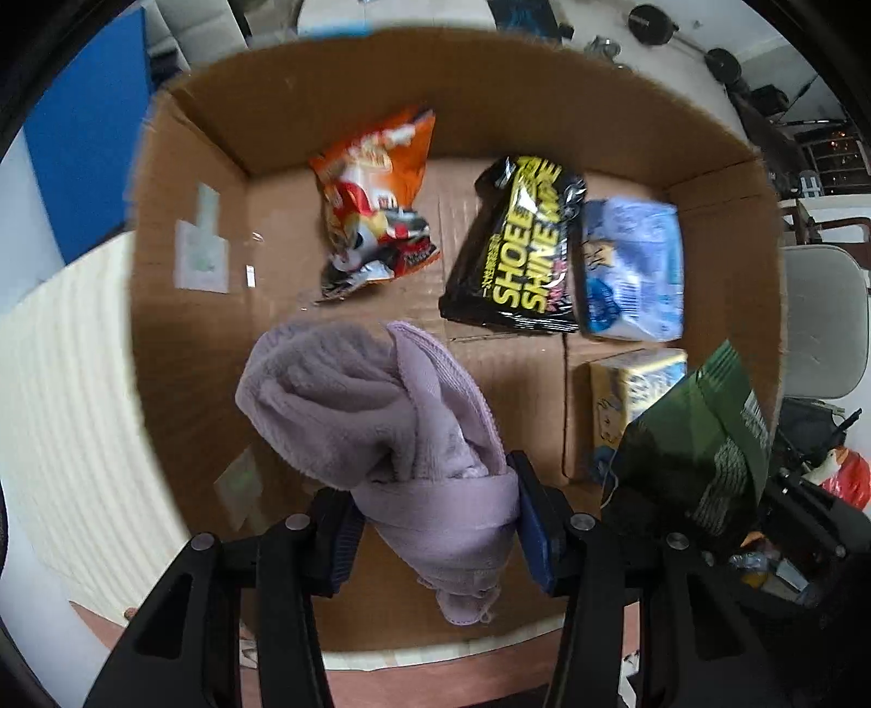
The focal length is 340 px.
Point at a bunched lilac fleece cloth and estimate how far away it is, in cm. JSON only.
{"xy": [375, 418], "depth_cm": 7.5}
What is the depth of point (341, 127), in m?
0.142
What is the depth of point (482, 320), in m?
0.200
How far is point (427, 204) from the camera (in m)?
0.187
